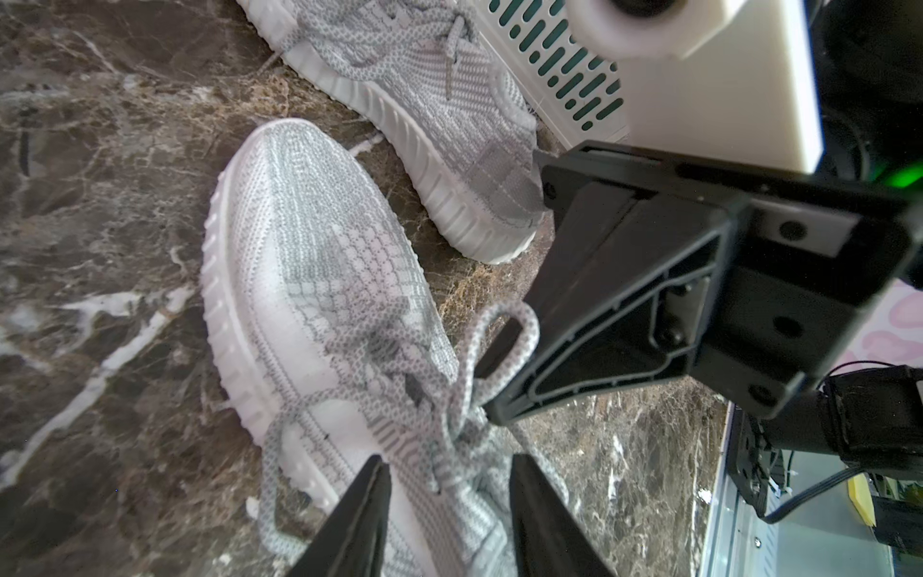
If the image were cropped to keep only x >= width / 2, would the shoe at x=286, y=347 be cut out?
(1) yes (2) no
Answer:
1
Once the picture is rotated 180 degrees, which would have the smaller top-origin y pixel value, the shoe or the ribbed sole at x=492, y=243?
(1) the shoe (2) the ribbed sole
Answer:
1
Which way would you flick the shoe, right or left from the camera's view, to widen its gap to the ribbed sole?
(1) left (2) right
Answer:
1
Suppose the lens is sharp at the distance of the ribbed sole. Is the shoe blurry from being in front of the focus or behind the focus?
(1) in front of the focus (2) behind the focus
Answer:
1
